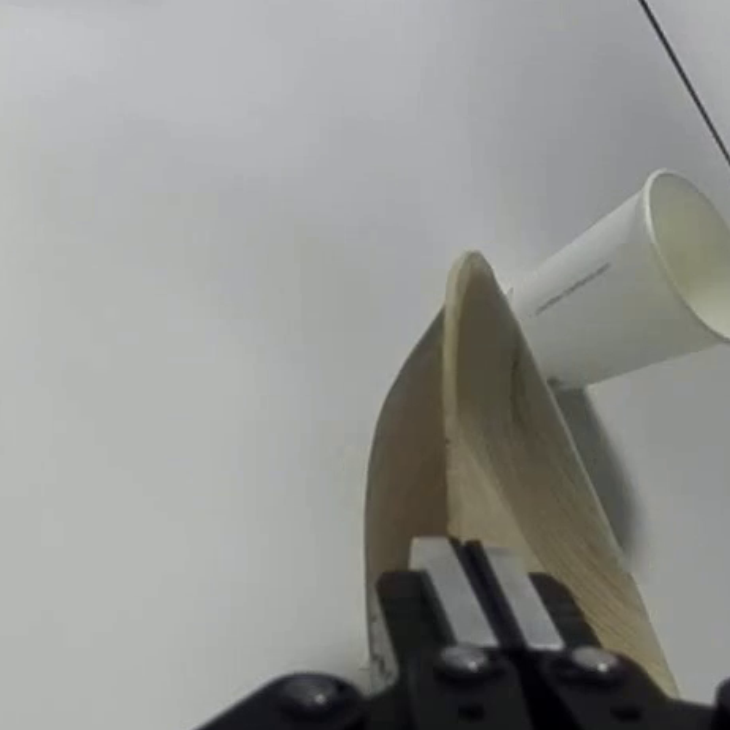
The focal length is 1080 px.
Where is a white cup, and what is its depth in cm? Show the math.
Position in the image: (637, 296)
Edge pixels: (602, 219), (660, 361)
Size in pixels = √((660 - 602)² + (361 - 219)²) = 153 px
Physical size ≈ 6.5 cm
Depth = focal length × physical size / size in pixels = 1080 × 6.5 / 153 = 45.9 cm
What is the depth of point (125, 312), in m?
0.37
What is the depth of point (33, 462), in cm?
32.6
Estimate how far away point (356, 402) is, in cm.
42.8
